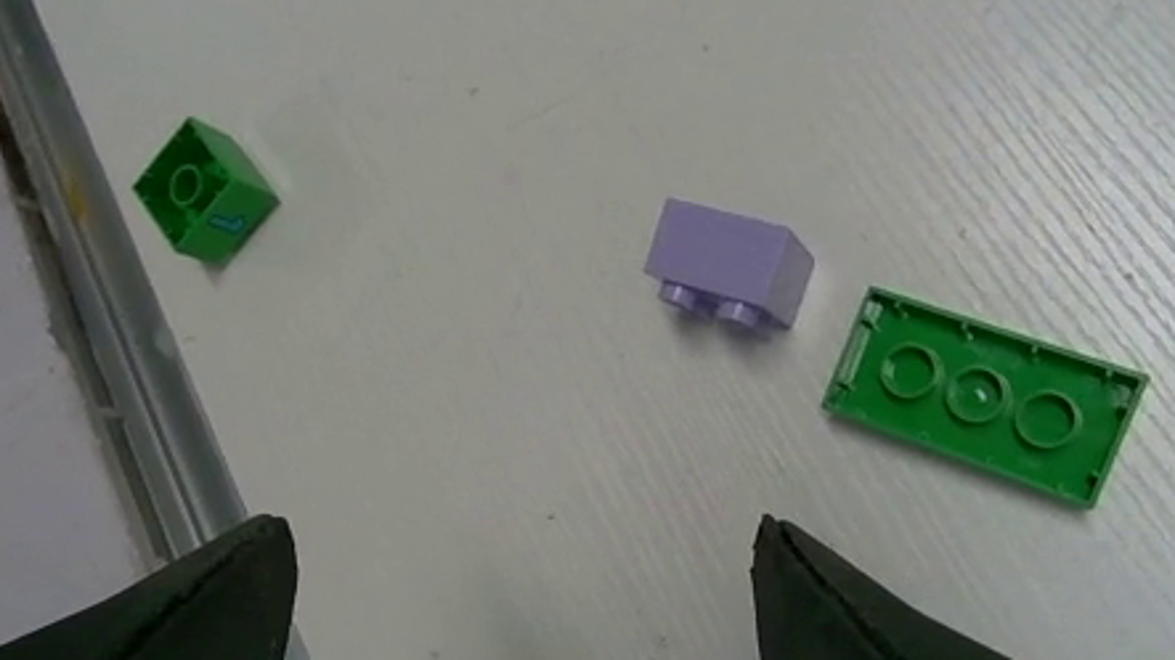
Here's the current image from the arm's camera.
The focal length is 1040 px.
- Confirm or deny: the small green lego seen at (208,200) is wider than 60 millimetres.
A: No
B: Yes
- A: No
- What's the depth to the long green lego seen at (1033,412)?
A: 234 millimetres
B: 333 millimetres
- A: 234 millimetres
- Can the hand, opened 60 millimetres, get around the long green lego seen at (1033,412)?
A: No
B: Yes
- B: Yes
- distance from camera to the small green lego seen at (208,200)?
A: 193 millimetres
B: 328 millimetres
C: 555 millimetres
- B: 328 millimetres
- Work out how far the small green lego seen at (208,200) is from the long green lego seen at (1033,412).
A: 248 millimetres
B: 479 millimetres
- A: 248 millimetres
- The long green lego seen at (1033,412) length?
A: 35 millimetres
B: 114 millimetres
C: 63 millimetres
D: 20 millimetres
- C: 63 millimetres
